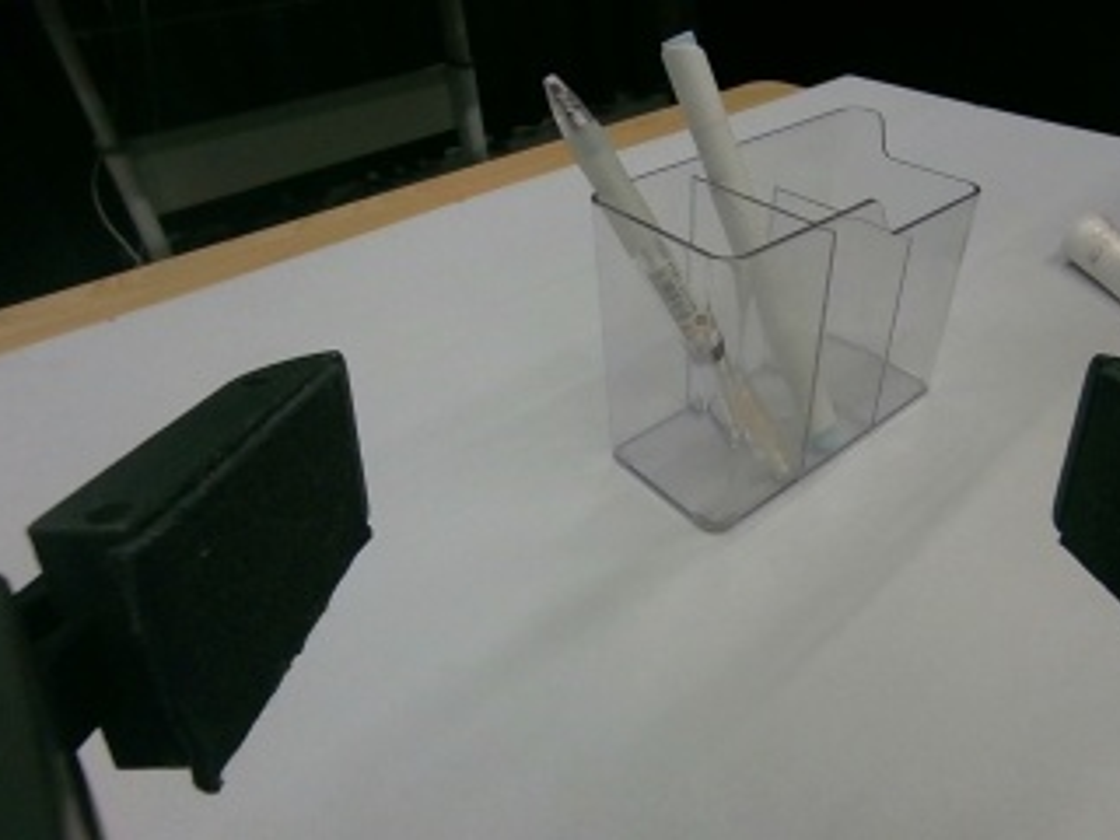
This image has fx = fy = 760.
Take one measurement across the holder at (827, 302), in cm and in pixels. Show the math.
Physical size ≈ 13.0 cm
Edge pixels: (607, 377), (956, 261)
Apparent size = √((956 − 607)² + (377 − 261)²) = 368 px
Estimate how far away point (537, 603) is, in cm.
23.2
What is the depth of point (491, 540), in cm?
25.3
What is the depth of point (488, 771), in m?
0.191
